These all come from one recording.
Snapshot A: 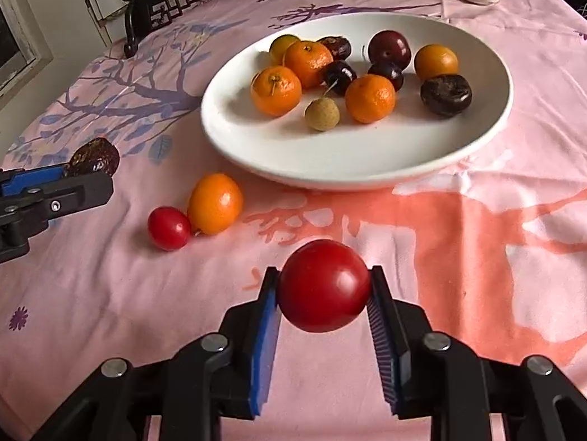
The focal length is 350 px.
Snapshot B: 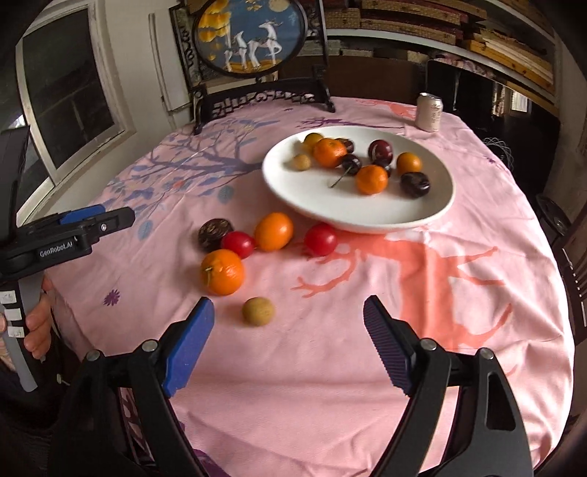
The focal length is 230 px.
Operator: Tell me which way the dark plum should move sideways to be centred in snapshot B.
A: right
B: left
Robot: B
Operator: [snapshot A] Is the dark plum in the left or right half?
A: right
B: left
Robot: A
